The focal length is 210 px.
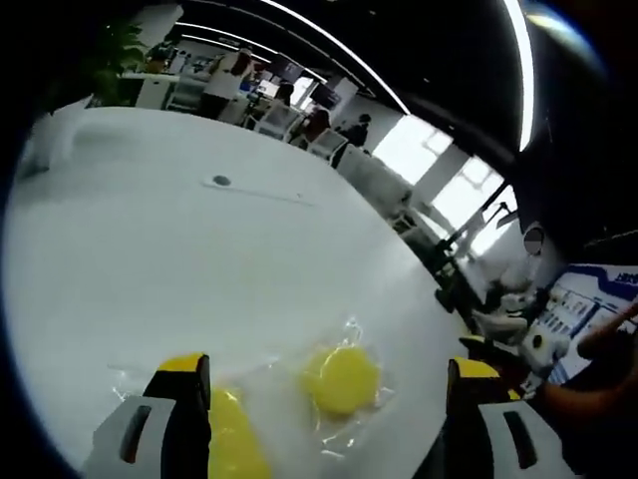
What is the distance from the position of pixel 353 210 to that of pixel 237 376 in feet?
2.095

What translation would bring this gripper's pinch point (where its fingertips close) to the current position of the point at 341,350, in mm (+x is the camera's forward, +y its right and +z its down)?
(86, 15, 47)

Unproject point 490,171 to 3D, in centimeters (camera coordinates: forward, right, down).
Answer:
(321.6, 343.5, -187.2)

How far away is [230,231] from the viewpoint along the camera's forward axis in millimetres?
295

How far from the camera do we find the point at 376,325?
34.3cm

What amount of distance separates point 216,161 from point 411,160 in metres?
5.035

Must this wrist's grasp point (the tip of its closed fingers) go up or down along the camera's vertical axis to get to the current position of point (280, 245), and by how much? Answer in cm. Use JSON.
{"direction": "up", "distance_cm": 7.2}

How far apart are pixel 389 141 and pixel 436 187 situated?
5.785ft

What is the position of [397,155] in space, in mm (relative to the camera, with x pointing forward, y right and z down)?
(4588, 1680, -2574)

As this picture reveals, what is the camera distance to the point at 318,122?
2.675 meters

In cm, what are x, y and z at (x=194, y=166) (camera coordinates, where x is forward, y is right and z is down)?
(34.7, -28.4, -19.6)

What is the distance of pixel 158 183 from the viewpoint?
0.253 meters

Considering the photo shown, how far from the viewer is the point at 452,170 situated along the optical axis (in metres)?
3.807

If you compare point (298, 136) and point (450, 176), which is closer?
point (298, 136)

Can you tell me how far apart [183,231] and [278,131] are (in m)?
2.539

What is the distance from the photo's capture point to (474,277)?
808 mm

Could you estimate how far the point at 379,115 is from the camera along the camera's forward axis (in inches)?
185.16

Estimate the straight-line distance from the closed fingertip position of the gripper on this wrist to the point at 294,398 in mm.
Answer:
112

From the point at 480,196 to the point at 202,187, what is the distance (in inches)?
187.65

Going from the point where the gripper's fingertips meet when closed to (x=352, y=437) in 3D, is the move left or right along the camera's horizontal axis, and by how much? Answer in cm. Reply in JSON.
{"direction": "right", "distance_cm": 2.8}

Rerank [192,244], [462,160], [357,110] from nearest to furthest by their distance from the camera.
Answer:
[192,244] → [462,160] → [357,110]

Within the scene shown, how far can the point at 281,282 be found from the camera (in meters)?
0.288

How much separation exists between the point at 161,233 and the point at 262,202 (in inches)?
9.00

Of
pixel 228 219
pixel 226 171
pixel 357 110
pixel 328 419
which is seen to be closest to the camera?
pixel 328 419

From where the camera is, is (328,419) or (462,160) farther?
(462,160)

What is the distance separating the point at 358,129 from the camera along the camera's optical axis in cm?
291.4

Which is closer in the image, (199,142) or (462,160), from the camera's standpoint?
(199,142)
